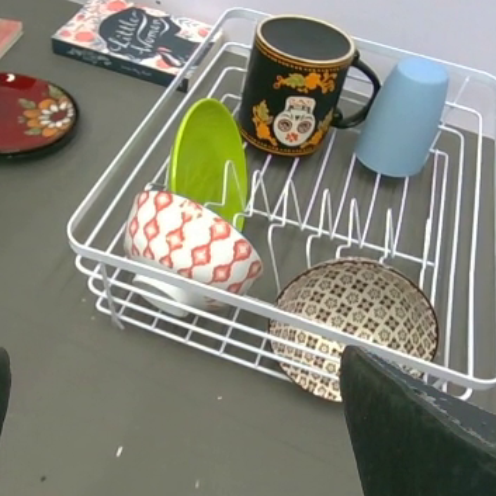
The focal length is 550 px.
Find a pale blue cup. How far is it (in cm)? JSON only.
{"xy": [399, 134], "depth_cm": 57.9}
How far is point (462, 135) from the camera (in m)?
0.70
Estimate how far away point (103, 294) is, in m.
0.46
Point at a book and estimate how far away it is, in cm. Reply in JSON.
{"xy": [127, 38], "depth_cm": 73.5}
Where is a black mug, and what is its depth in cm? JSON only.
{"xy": [302, 56], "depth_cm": 53.3}
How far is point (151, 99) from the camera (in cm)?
69.1
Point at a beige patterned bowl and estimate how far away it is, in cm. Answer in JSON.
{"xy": [354, 295], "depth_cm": 38.5}
